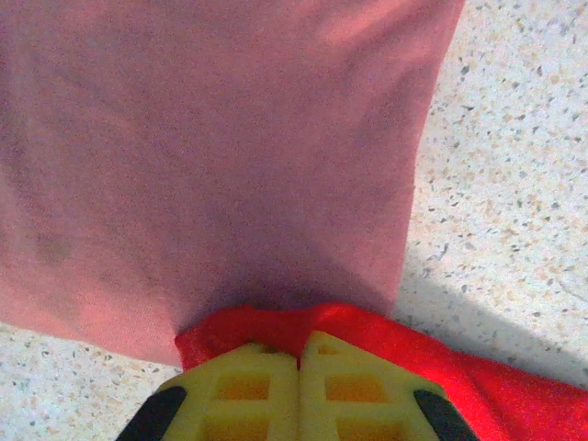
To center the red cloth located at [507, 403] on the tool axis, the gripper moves 8.4 cm to the right and 5.8 cm down.
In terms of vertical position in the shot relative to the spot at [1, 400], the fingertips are further up.
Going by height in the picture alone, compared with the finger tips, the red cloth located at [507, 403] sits lower.
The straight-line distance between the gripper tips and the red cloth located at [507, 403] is 10.6 cm.
